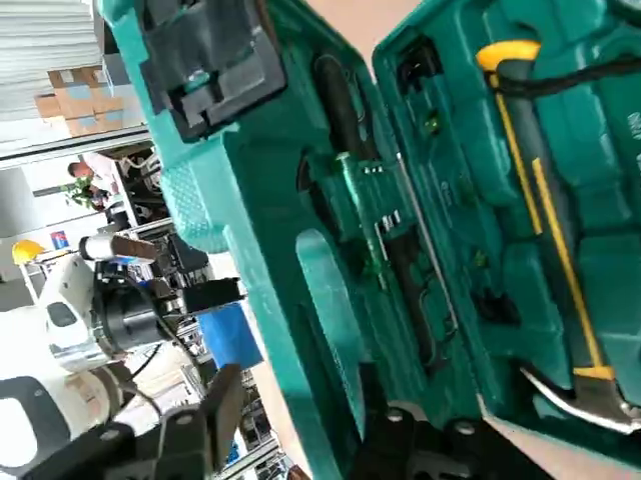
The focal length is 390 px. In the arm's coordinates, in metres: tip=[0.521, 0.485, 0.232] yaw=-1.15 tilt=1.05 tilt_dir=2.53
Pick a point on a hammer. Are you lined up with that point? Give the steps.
Hammer: pixel (541, 200)
Where the gripper would land, going straight down: (345, 353)
Gap right in the image ≈ -0.023 m, after correcting for the viewing angle (in raw pixels, the point is right of the landing spot)
Gap up in the image ≈ 0.013 m
Image right, in the arm's axes = (cos(yaw), sin(yaw)) = (cos(-1.15), sin(-1.15)) = (0.408, -0.913)
Image up, in the arm's axes = (-sin(yaw), cos(yaw)) = (0.913, 0.408)
Move = gap right × image right + gap up × image up = -0.023 × (0.408, -0.913) + 0.013 × (0.913, 0.408) = (0.002, 0.026) m
Goal = tip + move = (0.521, 0.485) + (0.002, 0.026) = (0.523, 0.511) m
Distance to move = √(0.002² + 0.026²) = 0.026 m
Lined up (within 0.02 m)? 0.026 ≥ 0.02, so no
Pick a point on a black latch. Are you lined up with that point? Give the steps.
Black latch: pixel (206, 56)
Where the gripper would land, going straight down: (345, 353)
Gap right in the image ≈ -0.040 m
Gap up in the image ≈ 0.114 m
Image right, in the arm's axes = (cos(yaw), sin(yaw)) = (cos(-1.15), sin(-1.15)) = (0.408, -0.913)
Image up, in the arm's axes = (-sin(yaw), cos(yaw)) = (0.913, 0.408)
Move = gap right × image right + gap up × image up = -0.040 × (0.408, -0.913) + 0.114 × (0.913, 0.408) = (0.088, 0.083) m
Goal = tip + move = (0.521, 0.485) + (0.088, 0.083) = (0.609, 0.568) m
Distance to move = √(0.088² + 0.083²) = 0.121 m
Lined up (within 0.02 m)? 0.121 ≥ 0.02, so no
